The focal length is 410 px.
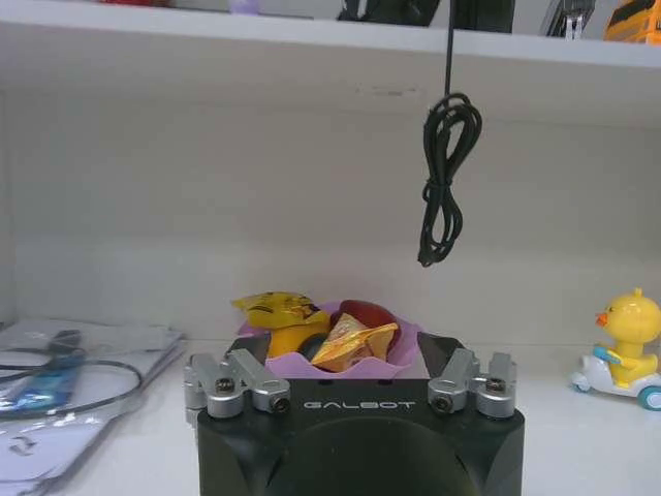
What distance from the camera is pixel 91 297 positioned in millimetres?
563

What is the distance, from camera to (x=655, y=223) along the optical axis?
0.592m

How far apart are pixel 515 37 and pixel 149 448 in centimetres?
44.7

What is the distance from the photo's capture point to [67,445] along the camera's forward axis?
307 millimetres

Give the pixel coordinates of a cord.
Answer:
[446, 175]

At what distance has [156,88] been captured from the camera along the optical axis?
0.460 meters

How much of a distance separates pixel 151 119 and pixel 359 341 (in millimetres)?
399

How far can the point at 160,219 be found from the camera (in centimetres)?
55.3

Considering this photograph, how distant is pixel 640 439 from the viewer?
374mm

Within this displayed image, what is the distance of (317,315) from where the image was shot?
1.573 feet

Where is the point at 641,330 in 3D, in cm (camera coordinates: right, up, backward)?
(33.4, -8.2, -42.4)

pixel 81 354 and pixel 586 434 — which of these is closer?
pixel 586 434

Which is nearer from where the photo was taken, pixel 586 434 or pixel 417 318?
pixel 586 434

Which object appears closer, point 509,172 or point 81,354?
point 81,354

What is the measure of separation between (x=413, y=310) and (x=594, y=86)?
1.136 ft

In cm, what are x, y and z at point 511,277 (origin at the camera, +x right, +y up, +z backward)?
(27.3, -3.7, -59.0)

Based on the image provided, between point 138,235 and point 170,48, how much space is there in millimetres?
297

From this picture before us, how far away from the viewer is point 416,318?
1.949 ft
